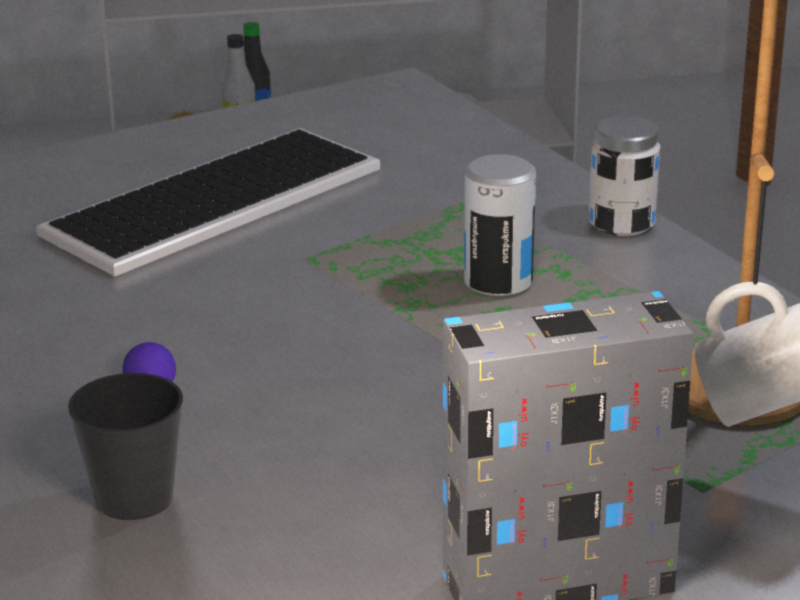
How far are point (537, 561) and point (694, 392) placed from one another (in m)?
0.32

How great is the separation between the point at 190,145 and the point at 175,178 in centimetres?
13.0

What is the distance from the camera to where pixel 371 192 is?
1949 mm

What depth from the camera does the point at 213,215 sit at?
1862 millimetres

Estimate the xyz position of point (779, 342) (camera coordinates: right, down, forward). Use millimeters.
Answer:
(284, 32, 1373)

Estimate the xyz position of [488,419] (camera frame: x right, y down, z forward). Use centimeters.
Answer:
(5.9, 7.9, 121.8)

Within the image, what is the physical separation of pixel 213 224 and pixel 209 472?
435 millimetres

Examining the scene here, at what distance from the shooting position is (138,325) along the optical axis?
1.69 meters

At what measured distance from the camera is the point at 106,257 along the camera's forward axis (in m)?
1.79

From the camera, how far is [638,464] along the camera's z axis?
1267 mm

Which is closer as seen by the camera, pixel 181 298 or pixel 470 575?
pixel 470 575

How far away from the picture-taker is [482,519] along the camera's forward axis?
1.25 m

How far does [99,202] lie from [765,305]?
68.7 centimetres

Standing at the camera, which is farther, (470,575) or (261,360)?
(261,360)

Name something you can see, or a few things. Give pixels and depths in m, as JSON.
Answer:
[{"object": "cup", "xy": [129, 456], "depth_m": 1.378}, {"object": "mug", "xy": [750, 358], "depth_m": 1.381}]

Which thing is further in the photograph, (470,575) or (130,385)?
(130,385)

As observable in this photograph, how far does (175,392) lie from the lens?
1.42m

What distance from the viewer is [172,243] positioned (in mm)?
1817
